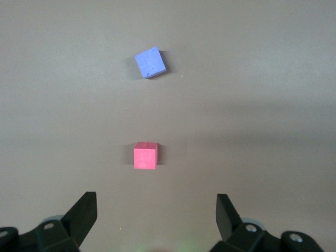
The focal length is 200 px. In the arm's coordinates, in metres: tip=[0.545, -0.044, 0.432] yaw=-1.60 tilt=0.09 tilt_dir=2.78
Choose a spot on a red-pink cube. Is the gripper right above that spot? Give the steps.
Red-pink cube: at (146, 156)
Where the gripper would land: (170, 123)
Offset right in the image: about -0.066 m
Offset up in the image: about -0.079 m
Image right, in the arm's axes = (cos(yaw), sin(yaw)) = (cos(-1.60), sin(-1.60)) = (-0.029, -1.000)
Image up, in the arm's axes = (-sin(yaw), cos(yaw)) = (1.000, -0.029)
Move = offset right * image right + offset up * image up = -0.066 * (-0.029, -1.000) + (-0.079) * (1.000, -0.029) = (-0.077, 0.068) m
Target = tip + move = (0.545, -0.044) + (-0.077, 0.068) = (0.468, 0.024) m
Distance to move = sqrt((-0.077)^2 + 0.068^2) = 0.103 m
Lined up (within 0.02 m)? 0.103 >= 0.02, so no
